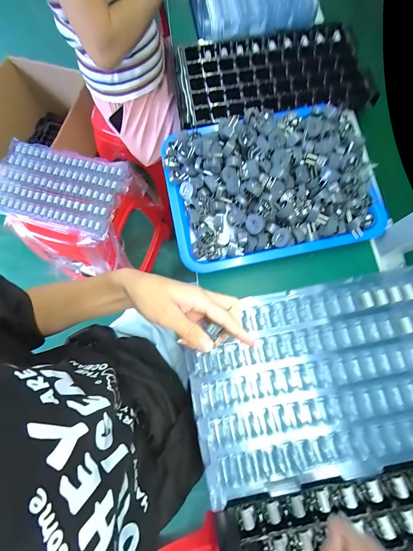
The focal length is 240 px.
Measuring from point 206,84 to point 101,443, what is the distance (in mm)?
575

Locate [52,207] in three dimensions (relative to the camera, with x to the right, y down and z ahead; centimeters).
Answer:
(-42.9, -19.0, 68.1)

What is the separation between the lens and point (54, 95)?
44.15 inches

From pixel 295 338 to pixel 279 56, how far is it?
1.741 ft

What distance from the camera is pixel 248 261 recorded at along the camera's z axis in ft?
1.24

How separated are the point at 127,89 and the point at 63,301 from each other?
618 mm

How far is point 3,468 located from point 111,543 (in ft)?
0.38

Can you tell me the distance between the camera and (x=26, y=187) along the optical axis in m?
0.70

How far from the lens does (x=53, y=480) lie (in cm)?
16.5

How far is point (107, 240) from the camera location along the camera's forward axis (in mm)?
711

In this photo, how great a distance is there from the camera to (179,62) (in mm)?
458

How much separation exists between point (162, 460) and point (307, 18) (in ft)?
2.73

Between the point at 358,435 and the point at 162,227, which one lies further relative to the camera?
the point at 162,227

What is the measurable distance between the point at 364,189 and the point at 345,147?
74 mm

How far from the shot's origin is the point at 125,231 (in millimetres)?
1214

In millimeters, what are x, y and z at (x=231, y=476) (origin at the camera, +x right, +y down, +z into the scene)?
(31, 248, 302)

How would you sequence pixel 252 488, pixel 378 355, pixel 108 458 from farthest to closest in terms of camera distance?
pixel 378 355
pixel 252 488
pixel 108 458

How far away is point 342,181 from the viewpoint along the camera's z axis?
37.0 centimetres

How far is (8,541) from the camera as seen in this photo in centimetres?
12.8

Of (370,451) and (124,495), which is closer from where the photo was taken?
(124,495)

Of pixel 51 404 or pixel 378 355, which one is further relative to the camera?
pixel 378 355

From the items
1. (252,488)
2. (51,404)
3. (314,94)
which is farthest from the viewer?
(314,94)

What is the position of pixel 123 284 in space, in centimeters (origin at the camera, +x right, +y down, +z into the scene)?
(-9.5, 1.0, 28.0)
